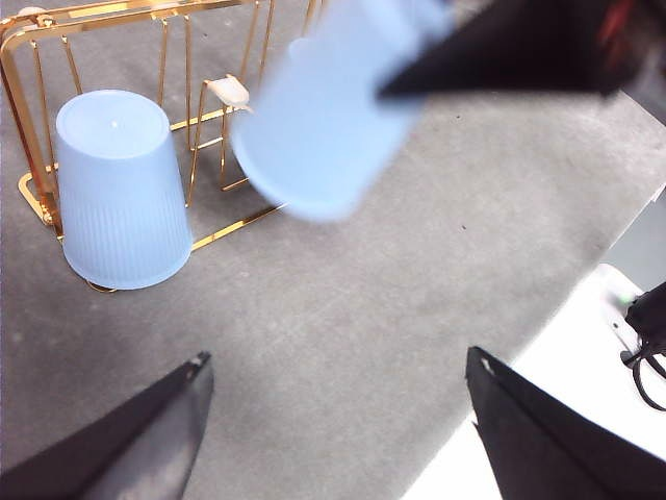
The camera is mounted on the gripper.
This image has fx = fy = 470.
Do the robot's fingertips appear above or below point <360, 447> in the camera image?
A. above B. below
A
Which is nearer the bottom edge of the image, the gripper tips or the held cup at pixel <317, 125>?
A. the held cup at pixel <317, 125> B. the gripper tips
B
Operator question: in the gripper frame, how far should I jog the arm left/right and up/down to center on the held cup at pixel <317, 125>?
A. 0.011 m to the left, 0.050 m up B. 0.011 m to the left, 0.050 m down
A
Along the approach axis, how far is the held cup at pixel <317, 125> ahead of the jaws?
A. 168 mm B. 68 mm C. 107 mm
C
